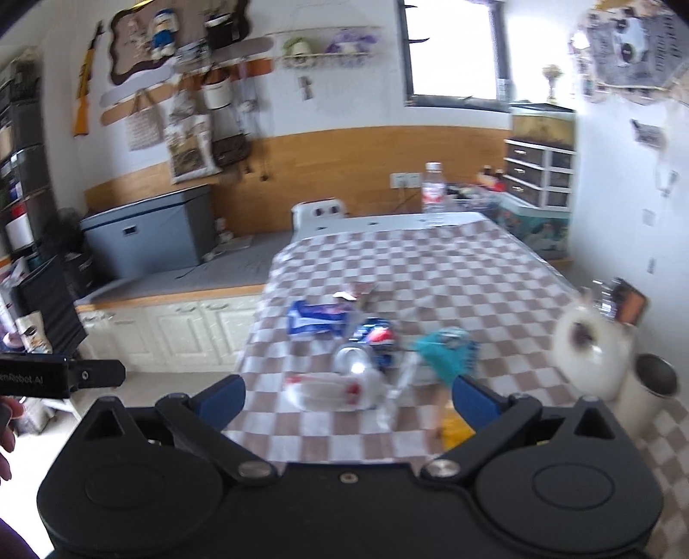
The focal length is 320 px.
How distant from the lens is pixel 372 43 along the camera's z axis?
1.250m

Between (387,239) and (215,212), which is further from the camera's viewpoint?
(215,212)

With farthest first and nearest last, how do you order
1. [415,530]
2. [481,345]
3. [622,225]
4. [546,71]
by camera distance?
1. [546,71]
2. [622,225]
3. [481,345]
4. [415,530]

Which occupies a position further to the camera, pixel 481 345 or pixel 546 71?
pixel 546 71

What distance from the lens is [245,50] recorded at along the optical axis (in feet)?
4.050

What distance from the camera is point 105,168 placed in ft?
4.815

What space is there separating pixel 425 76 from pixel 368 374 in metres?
1.725

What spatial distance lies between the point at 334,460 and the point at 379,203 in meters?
1.549

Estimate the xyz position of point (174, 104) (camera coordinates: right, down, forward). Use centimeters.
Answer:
(-93.7, -102.8, 127.5)

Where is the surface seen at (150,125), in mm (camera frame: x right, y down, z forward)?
(-1138, -977, 1354)

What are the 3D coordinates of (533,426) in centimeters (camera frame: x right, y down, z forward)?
(5.1, 3.6, 7.5)

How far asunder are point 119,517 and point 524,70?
79.33 inches

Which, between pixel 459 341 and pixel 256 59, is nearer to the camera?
pixel 459 341

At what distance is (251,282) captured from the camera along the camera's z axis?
1260mm

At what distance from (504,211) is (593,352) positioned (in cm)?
115.6

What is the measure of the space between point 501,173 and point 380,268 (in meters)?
1.139

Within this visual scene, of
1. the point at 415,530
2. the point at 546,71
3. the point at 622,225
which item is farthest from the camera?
the point at 546,71

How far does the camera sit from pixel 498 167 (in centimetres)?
160.1

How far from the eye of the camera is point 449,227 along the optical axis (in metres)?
0.913

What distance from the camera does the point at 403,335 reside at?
0.533 m

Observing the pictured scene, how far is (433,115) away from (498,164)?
0.470 m

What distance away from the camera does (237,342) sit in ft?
4.739

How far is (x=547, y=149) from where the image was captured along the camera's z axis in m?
1.050
